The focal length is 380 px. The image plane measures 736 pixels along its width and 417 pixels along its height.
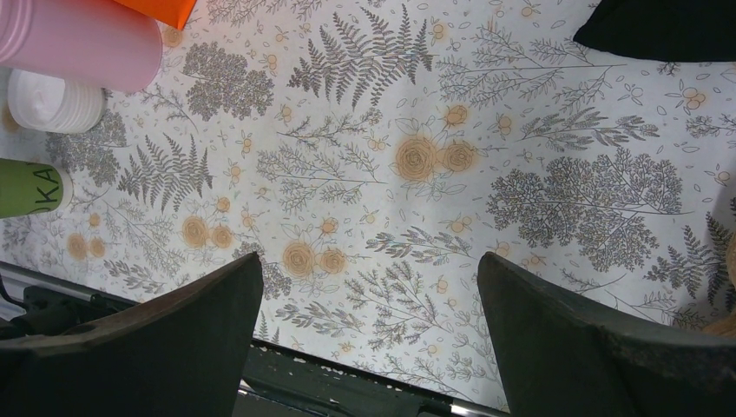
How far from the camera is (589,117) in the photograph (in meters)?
0.32

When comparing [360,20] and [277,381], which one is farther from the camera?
[277,381]

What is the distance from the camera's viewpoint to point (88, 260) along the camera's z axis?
1.737 ft

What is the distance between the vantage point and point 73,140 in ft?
1.70

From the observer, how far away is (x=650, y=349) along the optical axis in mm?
57

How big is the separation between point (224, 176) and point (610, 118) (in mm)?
402

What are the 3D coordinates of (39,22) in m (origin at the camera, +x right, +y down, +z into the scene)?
(-0.305, -0.175, 0.342)

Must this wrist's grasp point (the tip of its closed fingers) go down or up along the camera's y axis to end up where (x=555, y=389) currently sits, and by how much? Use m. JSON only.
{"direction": "down", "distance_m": 0.023}

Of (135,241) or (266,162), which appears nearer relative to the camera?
(266,162)

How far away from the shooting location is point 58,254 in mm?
548

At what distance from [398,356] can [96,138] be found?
0.49 metres

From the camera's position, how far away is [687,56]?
0.29m

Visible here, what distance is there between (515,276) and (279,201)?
34.8cm

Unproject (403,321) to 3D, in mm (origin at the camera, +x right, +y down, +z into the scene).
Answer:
(33, 113, 393)

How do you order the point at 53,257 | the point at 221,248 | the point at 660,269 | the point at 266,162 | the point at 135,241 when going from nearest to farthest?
the point at 660,269
the point at 266,162
the point at 221,248
the point at 135,241
the point at 53,257

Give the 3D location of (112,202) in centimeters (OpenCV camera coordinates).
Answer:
(-35.2, -1.4, 50.5)

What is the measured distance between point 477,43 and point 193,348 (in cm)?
34.7

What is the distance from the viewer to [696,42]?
0.28m

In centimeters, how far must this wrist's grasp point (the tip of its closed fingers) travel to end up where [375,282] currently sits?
25.6

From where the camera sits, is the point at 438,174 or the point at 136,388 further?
the point at 438,174

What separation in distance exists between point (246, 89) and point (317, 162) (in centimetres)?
12.1

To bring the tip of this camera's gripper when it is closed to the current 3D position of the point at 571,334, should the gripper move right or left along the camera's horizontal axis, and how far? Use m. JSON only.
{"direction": "right", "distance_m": 0.043}

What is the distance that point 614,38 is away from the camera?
0.991 ft

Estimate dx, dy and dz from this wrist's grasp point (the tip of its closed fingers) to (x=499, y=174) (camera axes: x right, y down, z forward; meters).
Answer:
(0.120, -0.054, 0.201)

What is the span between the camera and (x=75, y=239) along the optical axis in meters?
0.53

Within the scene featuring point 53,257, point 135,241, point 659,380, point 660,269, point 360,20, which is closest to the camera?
point 659,380

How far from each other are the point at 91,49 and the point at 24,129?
270 mm
